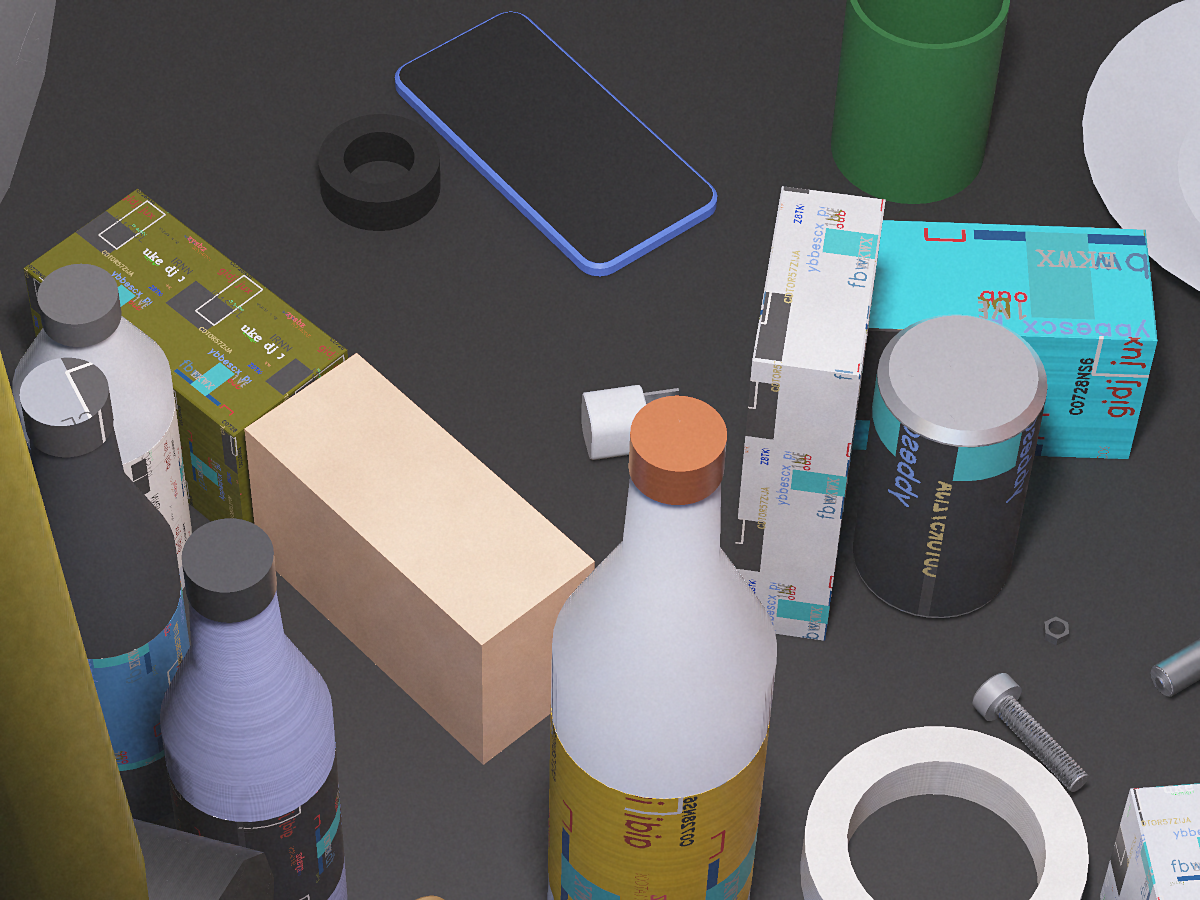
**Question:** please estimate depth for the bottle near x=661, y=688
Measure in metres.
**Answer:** 1.05 metres

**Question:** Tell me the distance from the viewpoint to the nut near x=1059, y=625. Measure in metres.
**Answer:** 1.32 metres

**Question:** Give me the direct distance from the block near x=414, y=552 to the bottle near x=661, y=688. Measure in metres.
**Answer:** 0.21 metres

